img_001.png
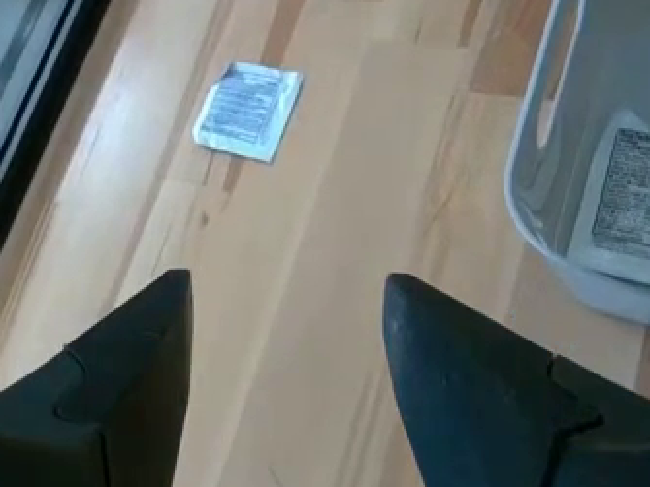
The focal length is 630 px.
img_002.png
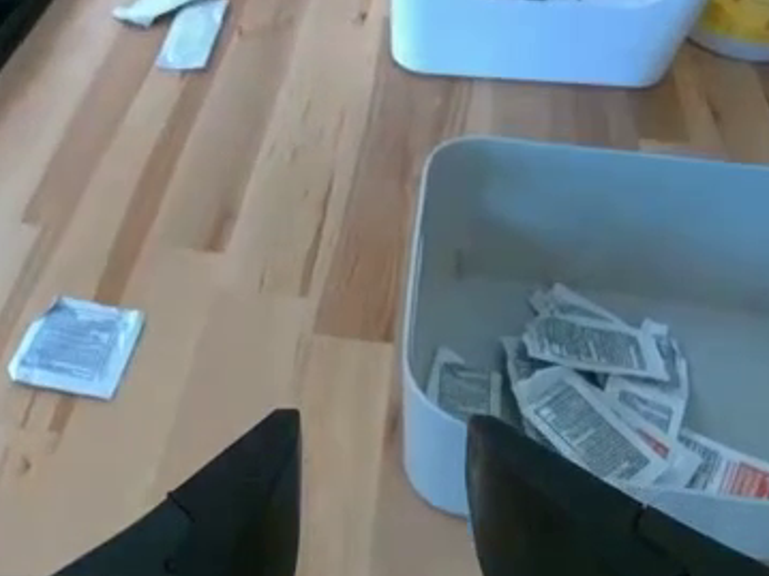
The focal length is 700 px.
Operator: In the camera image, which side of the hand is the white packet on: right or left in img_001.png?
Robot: right
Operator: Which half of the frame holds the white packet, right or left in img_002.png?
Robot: left
